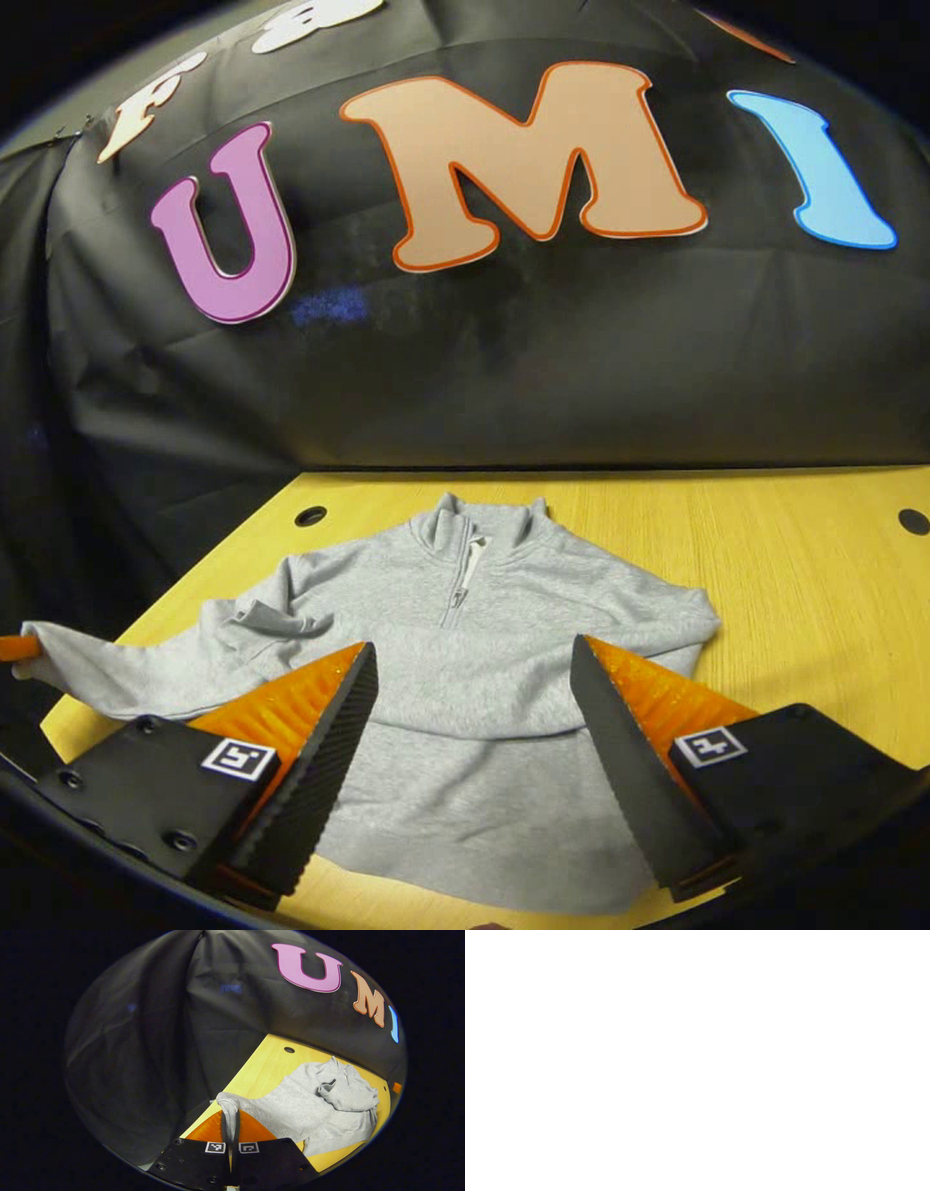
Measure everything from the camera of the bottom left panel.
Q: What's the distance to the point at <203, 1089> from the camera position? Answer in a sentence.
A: The z-distance from the camera to the point at <203, 1089> is 88.6 centimetres.
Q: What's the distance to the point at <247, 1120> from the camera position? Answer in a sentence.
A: The z-distance from the camera to the point at <247, 1120> is 10.9 centimetres.
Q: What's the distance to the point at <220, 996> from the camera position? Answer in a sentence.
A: The z-distance from the camera to the point at <220, 996> is 48.5 centimetres.
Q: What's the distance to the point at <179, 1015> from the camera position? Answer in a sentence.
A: The z-distance from the camera to the point at <179, 1015> is 47.1 centimetres.
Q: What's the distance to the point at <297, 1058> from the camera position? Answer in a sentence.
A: The z-distance from the camera to the point at <297, 1058> is 45.0 centimetres.
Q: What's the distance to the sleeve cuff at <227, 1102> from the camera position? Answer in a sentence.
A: The z-distance from the camera to the sleeve cuff at <227, 1102> is 14.9 centimetres.
